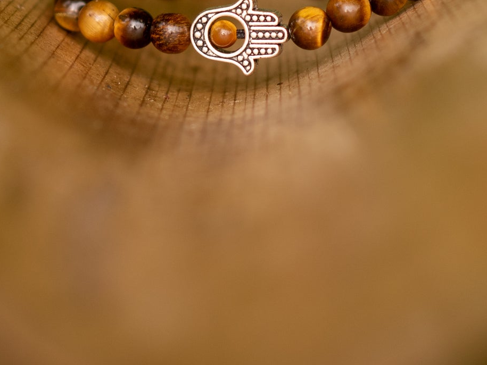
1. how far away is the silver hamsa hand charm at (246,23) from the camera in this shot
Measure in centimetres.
roughly 22.7 cm
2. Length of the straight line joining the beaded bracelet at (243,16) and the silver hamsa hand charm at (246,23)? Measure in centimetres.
roughly 0.2 cm
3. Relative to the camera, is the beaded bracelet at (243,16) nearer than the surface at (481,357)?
no
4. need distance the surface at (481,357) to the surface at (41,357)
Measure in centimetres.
roughly 6.2 cm
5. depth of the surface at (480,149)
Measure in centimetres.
roughly 17.2 cm
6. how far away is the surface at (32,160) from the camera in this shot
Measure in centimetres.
roughly 18.0 cm
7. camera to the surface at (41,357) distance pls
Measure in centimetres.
roughly 16.5 cm
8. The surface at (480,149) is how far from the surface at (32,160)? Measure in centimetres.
roughly 6.8 cm
